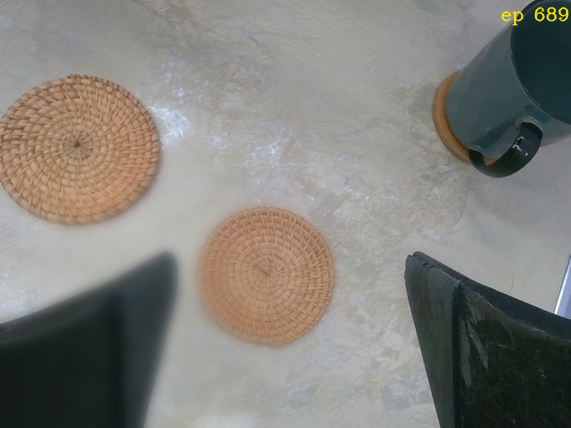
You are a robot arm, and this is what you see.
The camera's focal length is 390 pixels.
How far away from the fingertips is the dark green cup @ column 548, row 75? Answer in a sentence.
Distance is 28.4 cm.
